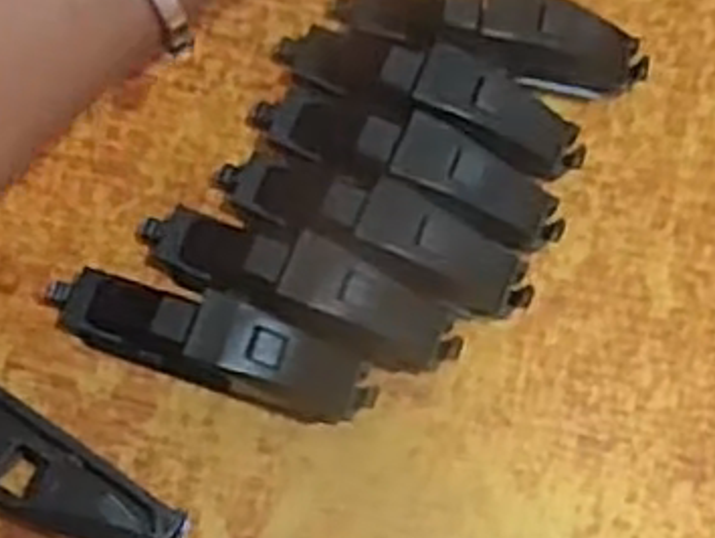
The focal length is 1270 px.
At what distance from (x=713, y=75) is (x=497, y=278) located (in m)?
0.092

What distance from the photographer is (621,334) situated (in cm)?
33.4

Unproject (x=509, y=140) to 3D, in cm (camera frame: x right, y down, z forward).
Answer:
(3.8, -3.2, 32.6)

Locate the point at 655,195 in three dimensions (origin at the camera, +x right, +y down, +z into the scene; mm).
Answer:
(78, -19, 348)

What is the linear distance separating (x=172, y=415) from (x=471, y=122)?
0.343 feet

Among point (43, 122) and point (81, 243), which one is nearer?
point (43, 122)

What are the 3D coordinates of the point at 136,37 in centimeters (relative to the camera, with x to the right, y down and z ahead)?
(-4.9, -5.2, 28.1)

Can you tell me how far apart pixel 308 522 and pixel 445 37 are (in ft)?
0.418

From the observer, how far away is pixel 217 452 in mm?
312

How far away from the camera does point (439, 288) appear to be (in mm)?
315

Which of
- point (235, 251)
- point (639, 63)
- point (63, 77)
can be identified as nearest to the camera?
point (63, 77)

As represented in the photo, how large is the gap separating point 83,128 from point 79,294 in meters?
0.049

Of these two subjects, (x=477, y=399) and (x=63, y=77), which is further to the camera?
(x=477, y=399)

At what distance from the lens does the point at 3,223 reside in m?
0.323

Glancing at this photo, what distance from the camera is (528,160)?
328 mm

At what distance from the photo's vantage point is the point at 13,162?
269 millimetres

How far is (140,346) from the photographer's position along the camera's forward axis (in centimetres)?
31.0

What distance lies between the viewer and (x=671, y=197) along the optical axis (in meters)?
0.348

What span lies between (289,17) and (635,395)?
0.448ft

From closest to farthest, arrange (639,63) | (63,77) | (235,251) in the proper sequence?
(63,77)
(235,251)
(639,63)

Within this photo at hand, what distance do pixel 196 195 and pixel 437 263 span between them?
66 mm

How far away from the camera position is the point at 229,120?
341 millimetres

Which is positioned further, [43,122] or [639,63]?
[639,63]
